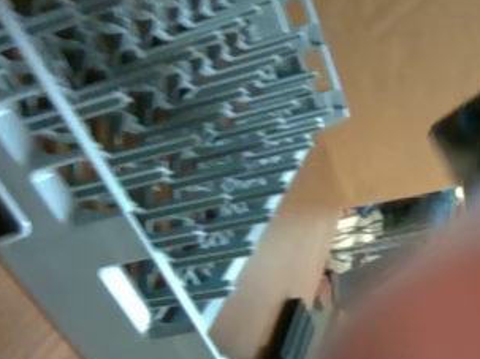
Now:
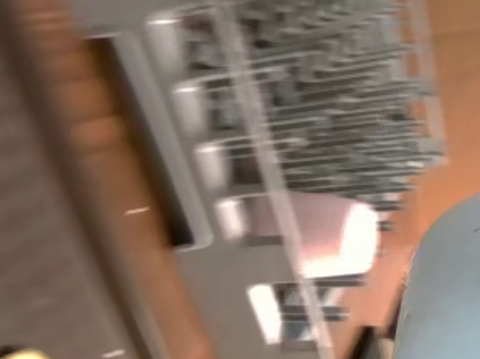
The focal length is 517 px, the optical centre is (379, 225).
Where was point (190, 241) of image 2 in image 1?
[15, 229]
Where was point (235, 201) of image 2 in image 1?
[50, 173]
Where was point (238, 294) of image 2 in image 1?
[90, 282]
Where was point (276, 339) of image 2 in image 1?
[146, 326]
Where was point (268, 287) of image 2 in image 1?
[118, 268]
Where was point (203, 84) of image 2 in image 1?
out of view
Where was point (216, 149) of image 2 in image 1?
[11, 112]
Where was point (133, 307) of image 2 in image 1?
out of view
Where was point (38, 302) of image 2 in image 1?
out of view
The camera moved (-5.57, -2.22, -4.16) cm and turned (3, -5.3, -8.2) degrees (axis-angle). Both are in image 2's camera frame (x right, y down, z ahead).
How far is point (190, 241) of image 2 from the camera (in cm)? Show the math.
Same point in image 1: (15, 229)
Lens distortion: too large to triangulate
Depth by eye ≈ 37.0 cm
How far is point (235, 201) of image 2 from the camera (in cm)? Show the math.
Same point in image 1: (50, 173)
Lens distortion: small
Corrected for the turn = (50, 173) rotated by (-3, 5.3, 8.2) degrees = (123, 162)
Parallax in x = 123 − 235 = -112 px
Pixels from centre = 123 − 379 = -256 px
Depth = (focal length × move right − pixels from centre × move ahead) ÷ parallax = (517 × (-5.57) − (-256) × (-4.16)) ÷ (-112) = (-2879.69 − 1064.96) ÷ (-112) = -3944.65 ÷ (-112) = 35.2 cm
